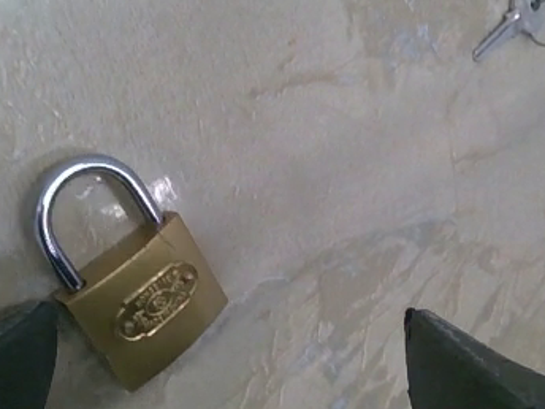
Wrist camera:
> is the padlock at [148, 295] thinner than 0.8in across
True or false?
false
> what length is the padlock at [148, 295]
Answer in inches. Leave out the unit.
2.3
